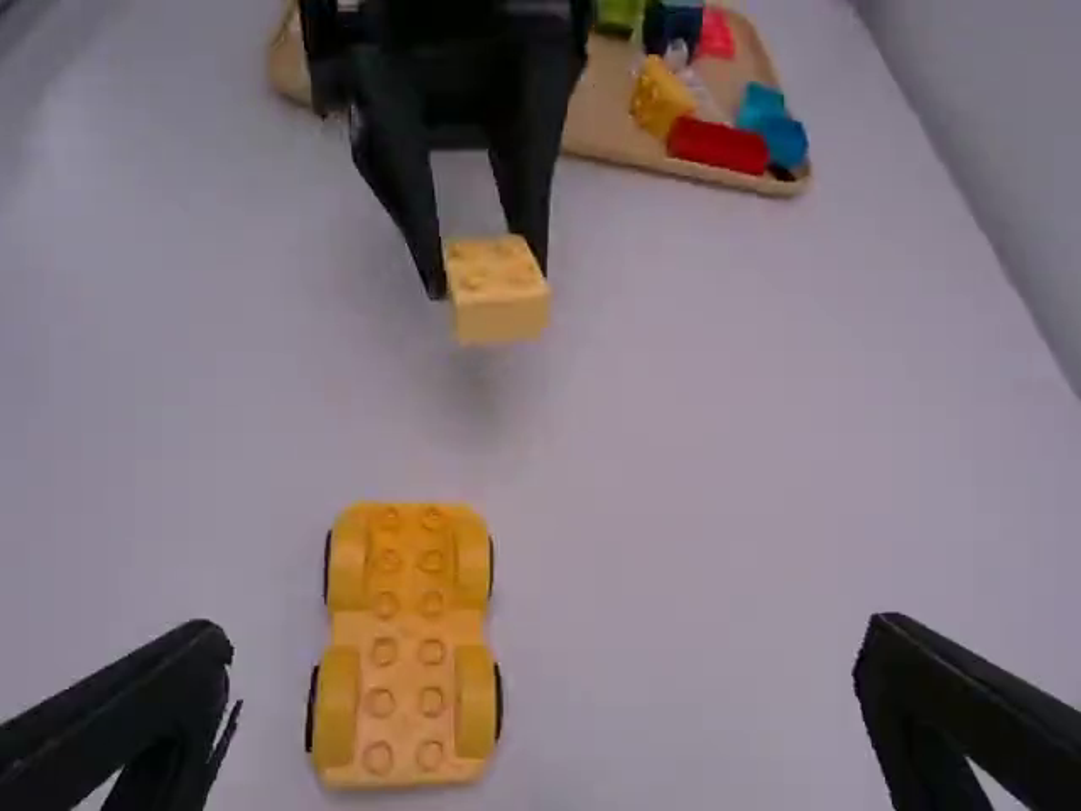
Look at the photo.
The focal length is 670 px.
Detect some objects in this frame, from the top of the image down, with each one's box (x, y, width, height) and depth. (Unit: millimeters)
1. red toy block: [696, 7, 39, 52], 572 mm
2. blue toy block: [736, 81, 51, 51], 498 mm
3. red toy block: [667, 115, 102, 61], 452 mm
4. blue toy block: [757, 115, 52, 56], 466 mm
5. yellow toy car base: [306, 502, 196, 285], 217 mm

